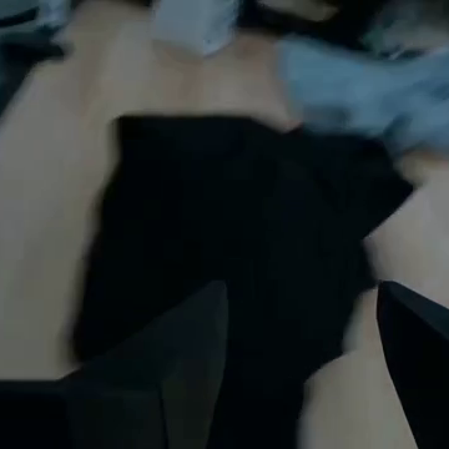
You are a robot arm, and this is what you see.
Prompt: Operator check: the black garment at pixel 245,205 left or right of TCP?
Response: left

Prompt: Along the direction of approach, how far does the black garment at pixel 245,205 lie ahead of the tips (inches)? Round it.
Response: 8

